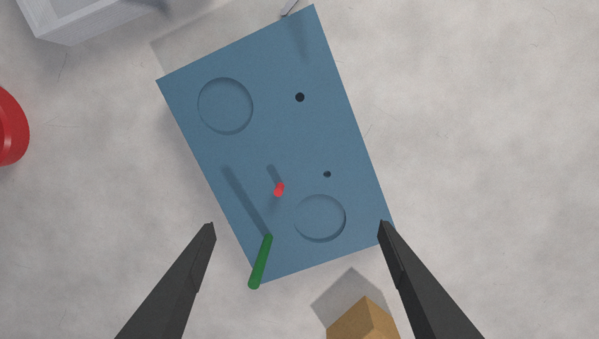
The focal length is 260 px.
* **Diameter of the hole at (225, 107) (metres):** 0.05
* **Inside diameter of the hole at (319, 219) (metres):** 0.05
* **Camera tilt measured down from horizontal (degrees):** 76
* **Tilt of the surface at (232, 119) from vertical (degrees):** 90
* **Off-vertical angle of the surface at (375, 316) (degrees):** 0
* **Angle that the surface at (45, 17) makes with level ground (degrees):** 90
